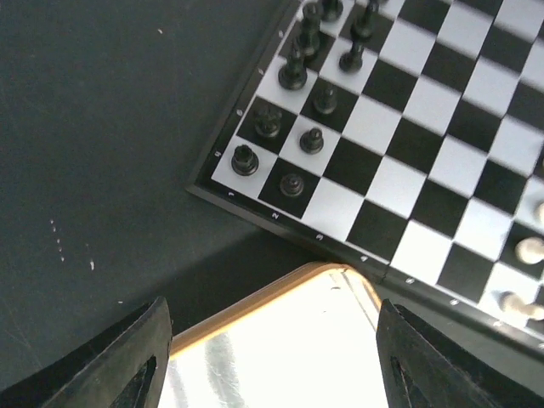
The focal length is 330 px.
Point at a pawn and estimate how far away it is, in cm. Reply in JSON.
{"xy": [350, 63], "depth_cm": 22.2}
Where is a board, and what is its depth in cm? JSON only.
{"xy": [422, 195], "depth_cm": 22.0}
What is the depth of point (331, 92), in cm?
21.9
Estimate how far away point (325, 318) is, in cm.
22.2
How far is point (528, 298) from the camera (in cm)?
21.5
